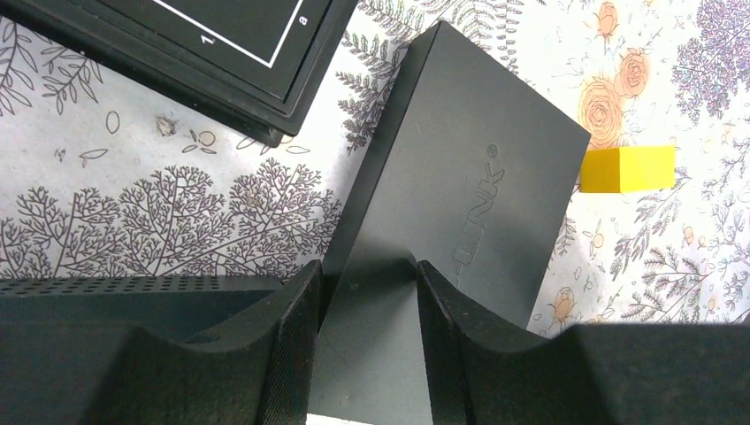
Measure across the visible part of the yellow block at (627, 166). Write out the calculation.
Physical size ≈ 2.4 cm
Opposite edges: (627, 146), (628, 191)
Size in the image = sqrt((628 - 627)^2 + (191 - 146)^2) = 45 px
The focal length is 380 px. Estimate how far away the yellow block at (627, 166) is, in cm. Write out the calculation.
Depth = focal length * physical size / size in the image = 380 * 2.4 / 45 = 20.3 cm
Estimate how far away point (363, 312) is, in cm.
14.4
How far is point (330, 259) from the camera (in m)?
0.154
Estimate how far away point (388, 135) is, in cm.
15.0
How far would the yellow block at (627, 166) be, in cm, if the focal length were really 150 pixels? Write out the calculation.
Depth = focal length * physical size / size in the image = 150 * 2.4 / 45 = 8.0 cm
